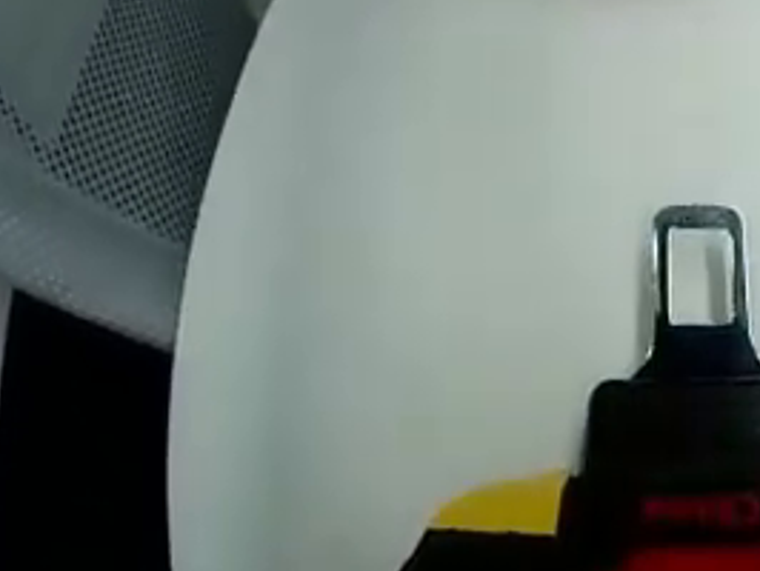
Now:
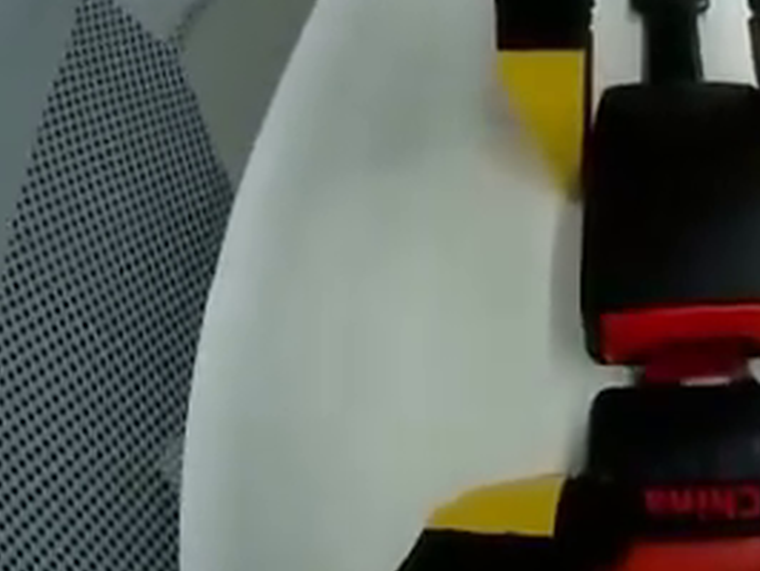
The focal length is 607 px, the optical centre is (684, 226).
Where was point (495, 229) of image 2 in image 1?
out of view
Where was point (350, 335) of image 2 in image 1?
out of view
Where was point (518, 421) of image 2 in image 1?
[499, 14]
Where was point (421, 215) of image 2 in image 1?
out of view
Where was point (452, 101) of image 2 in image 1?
out of view
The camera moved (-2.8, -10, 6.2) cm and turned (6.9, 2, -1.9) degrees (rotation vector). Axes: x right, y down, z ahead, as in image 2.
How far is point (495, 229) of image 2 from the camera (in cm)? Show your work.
Match in image 1: out of view, so can't triangulate
Depth ≈ 16.7 cm
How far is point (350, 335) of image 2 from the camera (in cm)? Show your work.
Match in image 1: out of view, so can't triangulate
Depth ≈ 14.6 cm
